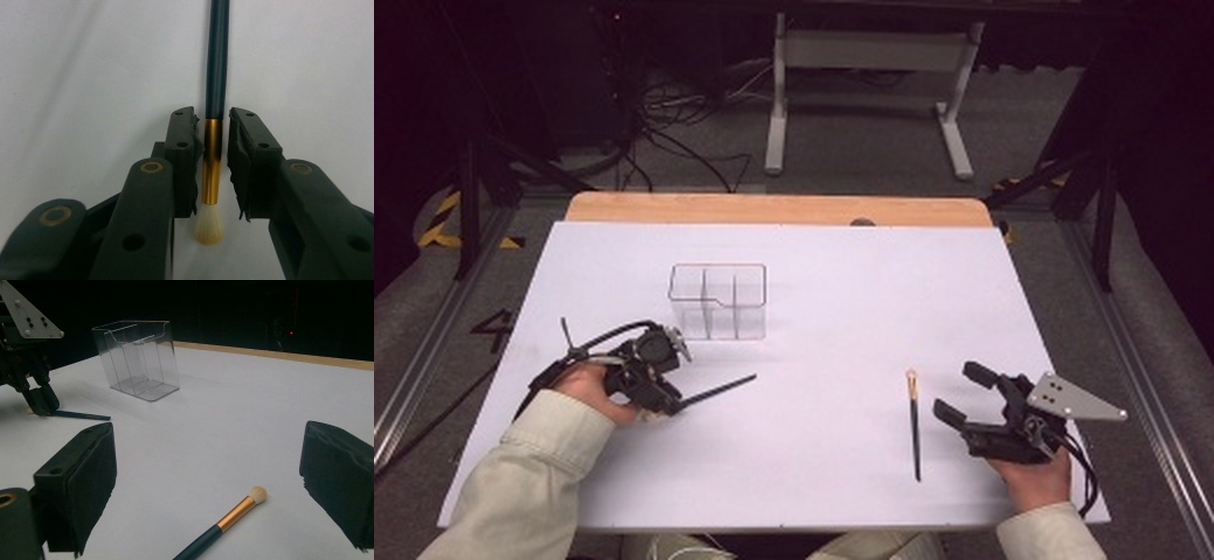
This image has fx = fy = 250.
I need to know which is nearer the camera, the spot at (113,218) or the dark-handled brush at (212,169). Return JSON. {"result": "spot at (113,218)"}
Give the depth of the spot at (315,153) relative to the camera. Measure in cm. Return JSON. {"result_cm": 11.5}
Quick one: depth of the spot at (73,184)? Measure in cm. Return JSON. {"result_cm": 10.5}
